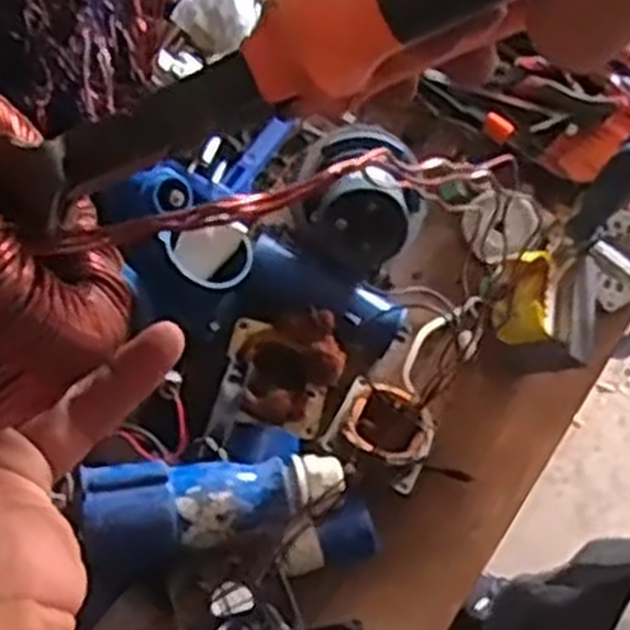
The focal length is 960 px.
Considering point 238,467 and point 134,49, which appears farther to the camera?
point 134,49

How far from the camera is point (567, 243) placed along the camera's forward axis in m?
0.78

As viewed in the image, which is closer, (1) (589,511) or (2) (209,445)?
(2) (209,445)

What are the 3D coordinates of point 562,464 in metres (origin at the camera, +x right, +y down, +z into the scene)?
(0.374, 0.226, 1.480)

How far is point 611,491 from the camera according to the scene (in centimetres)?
148.1

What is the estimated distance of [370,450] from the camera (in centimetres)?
71.7

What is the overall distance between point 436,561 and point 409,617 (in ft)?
0.16

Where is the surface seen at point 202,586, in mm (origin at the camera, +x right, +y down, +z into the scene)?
(-80, 193, 677)

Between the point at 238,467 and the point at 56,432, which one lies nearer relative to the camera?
the point at 56,432

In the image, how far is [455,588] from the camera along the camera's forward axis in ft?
2.46

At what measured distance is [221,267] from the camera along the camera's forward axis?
0.75m

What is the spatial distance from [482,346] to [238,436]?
21.3 centimetres

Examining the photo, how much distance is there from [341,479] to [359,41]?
0.52 m

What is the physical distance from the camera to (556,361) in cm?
78.1

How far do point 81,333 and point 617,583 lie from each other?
0.52 meters

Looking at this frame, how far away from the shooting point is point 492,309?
2.559 ft

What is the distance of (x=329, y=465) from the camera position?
2.282 ft

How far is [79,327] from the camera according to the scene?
21.9 cm

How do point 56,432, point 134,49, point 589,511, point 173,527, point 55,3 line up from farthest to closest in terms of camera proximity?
point 589,511, point 134,49, point 55,3, point 173,527, point 56,432

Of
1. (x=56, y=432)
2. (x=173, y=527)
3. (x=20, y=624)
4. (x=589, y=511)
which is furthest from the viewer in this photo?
(x=589, y=511)

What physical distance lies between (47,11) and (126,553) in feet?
1.30

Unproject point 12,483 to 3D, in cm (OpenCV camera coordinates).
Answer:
(-7.8, 4.4, 24.4)

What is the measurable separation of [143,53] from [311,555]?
435 millimetres
